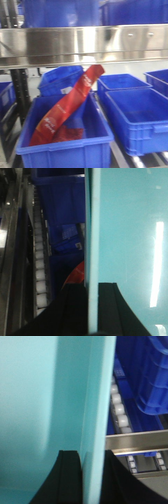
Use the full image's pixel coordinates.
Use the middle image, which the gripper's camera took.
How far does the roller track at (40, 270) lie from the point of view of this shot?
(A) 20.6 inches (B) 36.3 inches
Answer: A
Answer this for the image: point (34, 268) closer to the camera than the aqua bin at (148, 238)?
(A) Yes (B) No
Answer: B
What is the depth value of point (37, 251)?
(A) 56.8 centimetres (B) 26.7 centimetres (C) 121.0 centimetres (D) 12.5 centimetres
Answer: A
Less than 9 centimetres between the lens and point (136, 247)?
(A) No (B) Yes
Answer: A
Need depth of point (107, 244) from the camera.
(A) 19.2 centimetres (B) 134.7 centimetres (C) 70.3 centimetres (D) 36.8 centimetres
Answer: A
